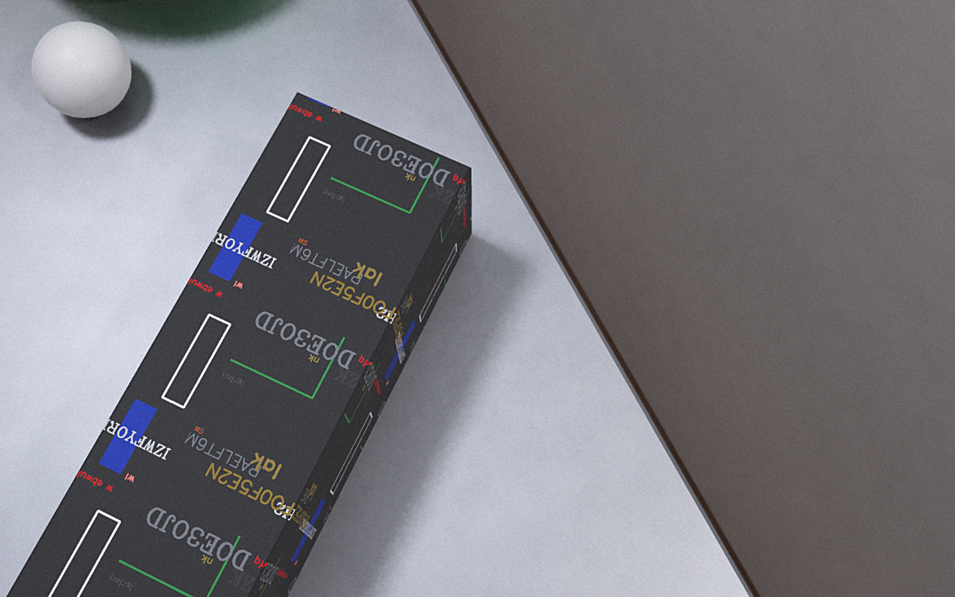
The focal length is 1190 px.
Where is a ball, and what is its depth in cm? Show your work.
Location: (81, 69)
Edges: (37, 47), (126, 91)
Span in pixels = sqrt((126 - 37)^2 + (91 - 47)^2) = 99 px
True span ≈ 3.9 cm
Depth = focal length * true span / span in pixels = 1190 * 3.9 / 99 = 46.9 cm
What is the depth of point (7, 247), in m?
0.497
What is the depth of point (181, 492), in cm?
39.8
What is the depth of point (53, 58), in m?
0.481
